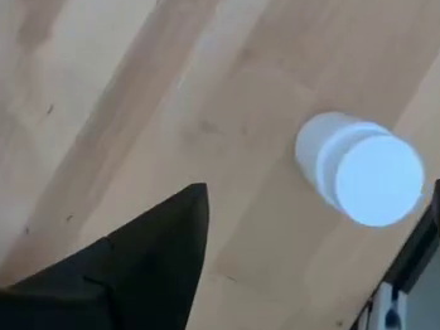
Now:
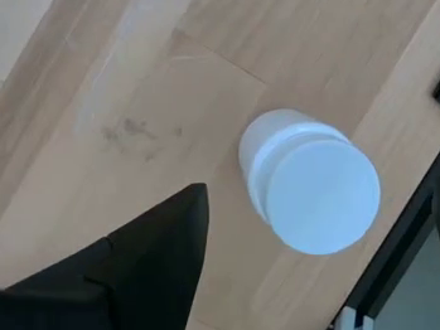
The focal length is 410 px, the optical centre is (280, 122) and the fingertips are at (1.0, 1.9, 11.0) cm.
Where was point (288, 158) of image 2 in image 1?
[354, 149]
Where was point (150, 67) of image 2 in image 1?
[221, 80]
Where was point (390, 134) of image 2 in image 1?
[423, 132]
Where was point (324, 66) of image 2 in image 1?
[366, 74]
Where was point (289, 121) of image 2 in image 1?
[341, 121]
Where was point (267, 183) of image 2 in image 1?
[336, 170]
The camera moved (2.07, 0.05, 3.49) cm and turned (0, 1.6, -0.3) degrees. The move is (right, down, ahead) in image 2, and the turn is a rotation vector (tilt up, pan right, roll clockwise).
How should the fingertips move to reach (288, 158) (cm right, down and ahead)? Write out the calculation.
In image 1: (354, 149)
Lens distortion: small
With the camera's turn undone = (354, 149) rotated by (0, -1.6, 0.3) degrees = (342, 149)
Shift in x = 342 - 288 = 54 px
Pixels from centre = 342 - 280 = 62 px
Depth = (focal length * move right - pixels from centre * move ahead) / shift = (410 * 2.07 - 62 * 3.49) / 54 = (848.7 - 216.38) / 54 = 632.32 / 54 = 11.7 cm
Right of the camera = (x - centre x) * depth / focal length = (288 - 280) * 11.7 / 410 = 0.2 cm
Down from the camera = (y - centre y) * depth / focal length = (158 - 122) * 11.7 / 410 = 1.0 cm
Offset = (right, down, depth) - fingertips = (0.2, 1.0, 11.7) - (1.0, 1.9, 11.0) = (-0.8, -0.9, 0.7) cm
Between the fingers? maybe
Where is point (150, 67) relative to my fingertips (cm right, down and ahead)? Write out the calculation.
In image 1: (221, 80)
Lens distortion: small
With the camera's turn undone = (221, 80) rotated by (0, -1.6, 0.3) degrees = (209, 79)
Shift in x = 209 - 150 = 59 px
Pixels from centre = 209 - 280 = -71 px
Depth = (focal length * move right - pixels from centre * move ahead) / shift = (410 * 2.07 - (-71) * 3.49) / 59 = (848.7 - (-247.79)) / 59 = 1096.49 / 59 = 18.6 cm
Right of the camera = (x - centre x) * depth / focal length = (150 - 280) * 18.6 / 410 = -5.9 cm
Down from the camera = (y - centre y) * depth / focal length = (67 - 122) * 18.6 / 410 = -2.5 cm
Offset = (right, down, depth) - fingertips = (-5.9, -2.5, 18.6) - (1.0, 1.9, 11.0) = (-6.9, -4.4, 7.6) cm
Between the fingers? no
